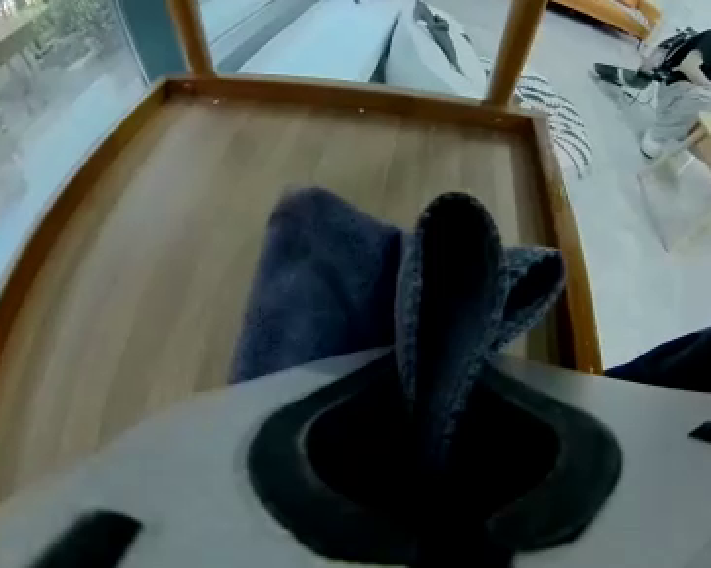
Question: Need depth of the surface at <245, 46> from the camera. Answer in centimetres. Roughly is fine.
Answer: 59 centimeters

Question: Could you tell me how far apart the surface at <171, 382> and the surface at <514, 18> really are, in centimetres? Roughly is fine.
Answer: 25 centimeters

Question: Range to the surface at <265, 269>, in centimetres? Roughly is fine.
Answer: 13 centimeters

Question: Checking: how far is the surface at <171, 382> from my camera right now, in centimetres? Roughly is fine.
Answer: 13 centimeters

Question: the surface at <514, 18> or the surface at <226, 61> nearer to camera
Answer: the surface at <514, 18>

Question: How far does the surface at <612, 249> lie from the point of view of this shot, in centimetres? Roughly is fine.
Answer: 87 centimeters

